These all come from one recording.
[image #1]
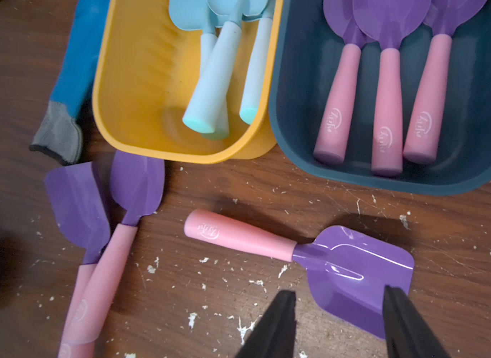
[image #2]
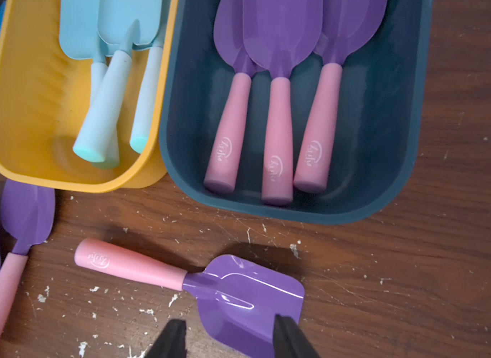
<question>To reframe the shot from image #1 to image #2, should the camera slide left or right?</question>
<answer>right</answer>
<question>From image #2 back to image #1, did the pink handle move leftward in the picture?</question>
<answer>no</answer>
